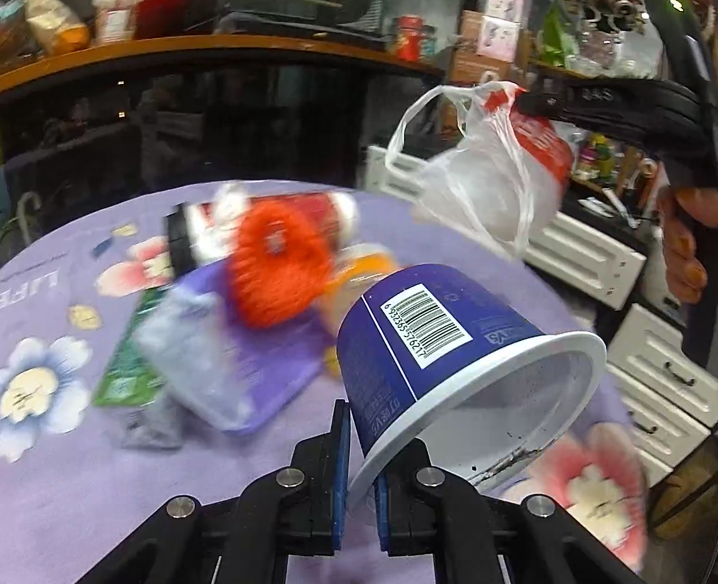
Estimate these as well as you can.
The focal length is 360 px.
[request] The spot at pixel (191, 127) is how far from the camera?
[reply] roughly 62.8 inches
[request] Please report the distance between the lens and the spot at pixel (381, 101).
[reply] roughly 53.2 inches
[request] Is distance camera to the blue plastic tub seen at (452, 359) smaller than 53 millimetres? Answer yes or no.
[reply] no
